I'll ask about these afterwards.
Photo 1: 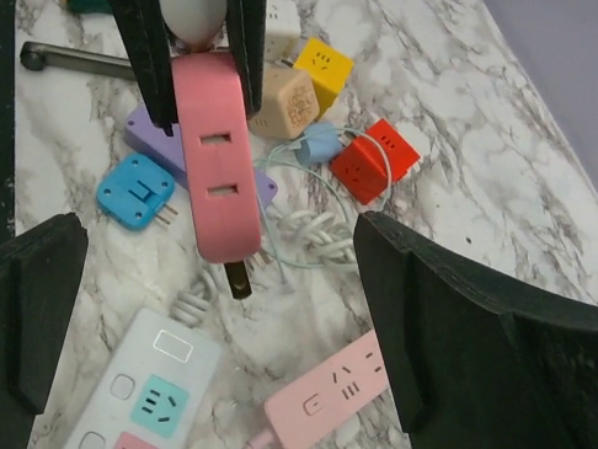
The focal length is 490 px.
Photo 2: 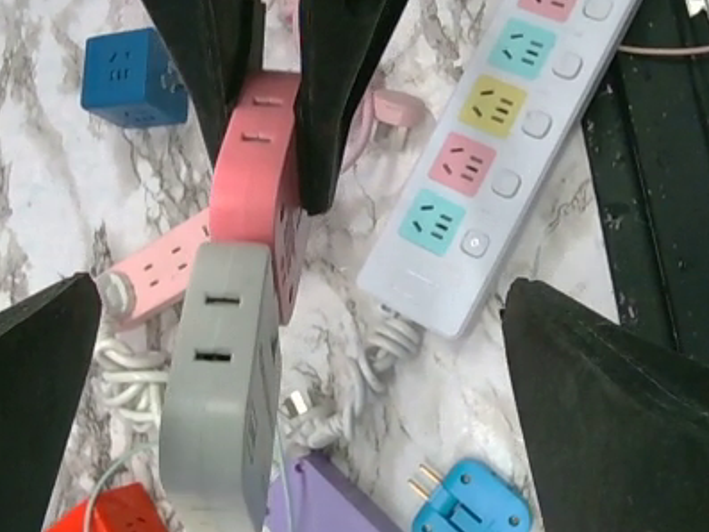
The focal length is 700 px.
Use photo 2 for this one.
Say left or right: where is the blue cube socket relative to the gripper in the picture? left
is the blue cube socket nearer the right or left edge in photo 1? left
